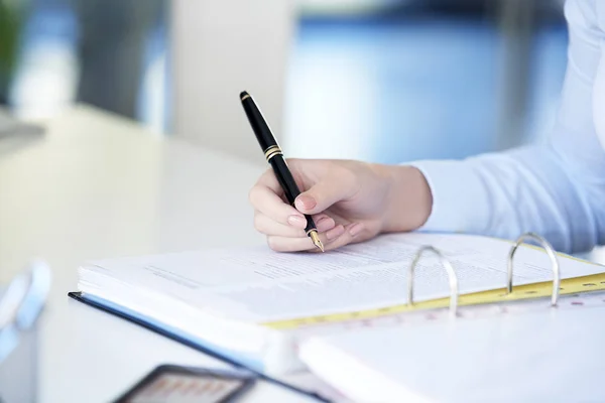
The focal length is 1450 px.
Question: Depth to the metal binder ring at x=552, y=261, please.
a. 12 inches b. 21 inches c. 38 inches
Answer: c. 38 inches

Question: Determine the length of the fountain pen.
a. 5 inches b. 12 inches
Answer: a. 5 inches

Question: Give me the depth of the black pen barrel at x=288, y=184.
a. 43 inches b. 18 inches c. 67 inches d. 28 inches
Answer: a. 43 inches

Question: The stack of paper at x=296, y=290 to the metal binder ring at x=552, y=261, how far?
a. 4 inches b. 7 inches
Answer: b. 7 inches

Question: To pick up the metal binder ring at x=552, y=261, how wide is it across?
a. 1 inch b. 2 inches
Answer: b. 2 inches

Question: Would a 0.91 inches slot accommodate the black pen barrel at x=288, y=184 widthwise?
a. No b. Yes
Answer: b. Yes

